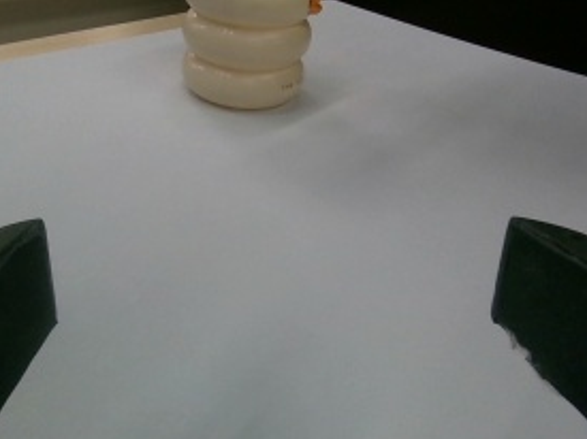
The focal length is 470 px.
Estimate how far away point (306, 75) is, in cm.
44.1
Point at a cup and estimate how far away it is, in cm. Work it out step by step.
Pixel: (246, 28)
Endpoints: (182, 29), (310, 34)
Span in pixels = √((310 - 182)² + (34 - 29)²) = 128 px
True span ≈ 9.8 cm
Distance from the camera = focal length × true span / span in pixels = 470 × 9.8 / 128 = 36.0 cm
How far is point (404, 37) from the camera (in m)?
0.557
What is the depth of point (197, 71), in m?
0.365
